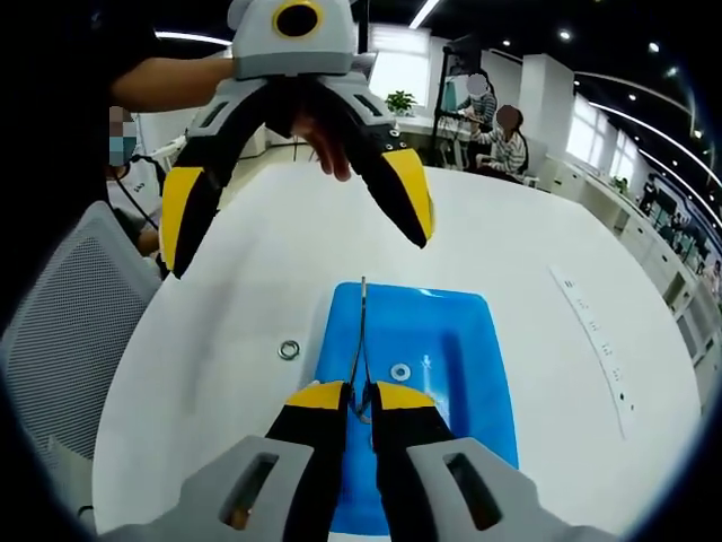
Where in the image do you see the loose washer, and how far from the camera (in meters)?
[289,350], 0.196 meters

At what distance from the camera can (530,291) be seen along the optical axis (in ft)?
0.859

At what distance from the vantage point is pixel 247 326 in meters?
0.210

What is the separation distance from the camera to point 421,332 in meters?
0.207

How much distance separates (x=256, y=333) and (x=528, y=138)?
232.1cm

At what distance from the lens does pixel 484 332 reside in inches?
6.39

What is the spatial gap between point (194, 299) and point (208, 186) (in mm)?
204

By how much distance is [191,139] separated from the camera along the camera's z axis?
85 millimetres

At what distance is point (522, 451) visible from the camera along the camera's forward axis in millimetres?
121

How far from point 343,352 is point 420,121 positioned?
251.6cm

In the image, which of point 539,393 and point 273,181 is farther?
point 273,181

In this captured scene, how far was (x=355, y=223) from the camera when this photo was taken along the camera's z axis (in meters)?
0.360

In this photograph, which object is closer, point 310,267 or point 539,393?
point 539,393

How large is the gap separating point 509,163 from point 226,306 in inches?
82.50

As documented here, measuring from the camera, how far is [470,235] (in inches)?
13.95

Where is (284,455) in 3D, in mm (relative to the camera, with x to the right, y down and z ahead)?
(-22, 50, 50)

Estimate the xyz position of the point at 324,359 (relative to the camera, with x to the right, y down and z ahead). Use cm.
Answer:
(-2.4, 5.3, 14.2)

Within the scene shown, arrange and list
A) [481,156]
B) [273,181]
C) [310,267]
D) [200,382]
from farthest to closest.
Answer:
1. [481,156]
2. [273,181]
3. [310,267]
4. [200,382]

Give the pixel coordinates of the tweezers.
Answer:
(361,326)

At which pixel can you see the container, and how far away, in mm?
(450, 339), 202 mm
